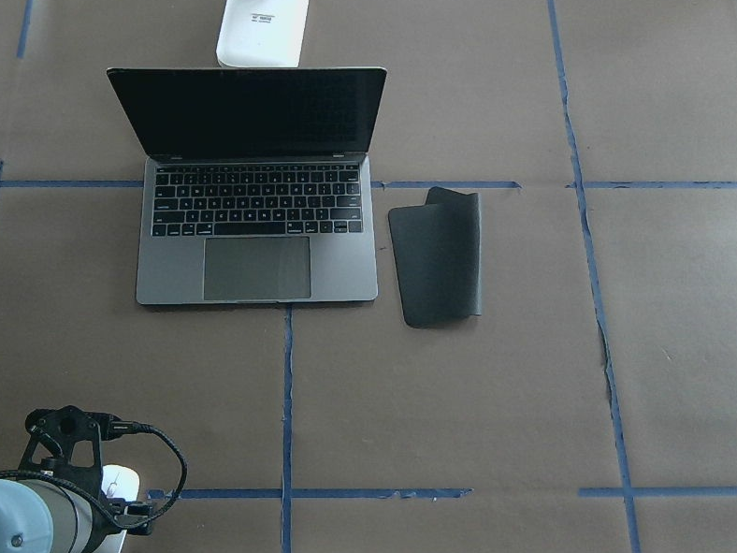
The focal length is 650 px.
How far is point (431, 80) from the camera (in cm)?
96.2
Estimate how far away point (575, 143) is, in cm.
92.6
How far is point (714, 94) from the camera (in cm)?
95.1
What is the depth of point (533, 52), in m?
0.980
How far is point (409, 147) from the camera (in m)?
0.923
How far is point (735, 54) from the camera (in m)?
0.981
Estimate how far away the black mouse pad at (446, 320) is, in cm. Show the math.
Opposite edges: (410, 327), (481, 314)
Real span ≈ 9.0 cm
Span in pixels = √((481 - 410)² + (327 - 314)²) = 72 px
Depth = focal length × real span / span in pixels = 650 × 9.0 / 72 = 81.2 cm
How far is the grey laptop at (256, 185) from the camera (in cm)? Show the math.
Opposite edges: (142, 185), (370, 185)
Real span ≈ 31.0 cm
Span in pixels = 370 - 142 = 228 px
Depth = focal length × real span / span in pixels = 650 × 31.0 / 228 = 88.4 cm
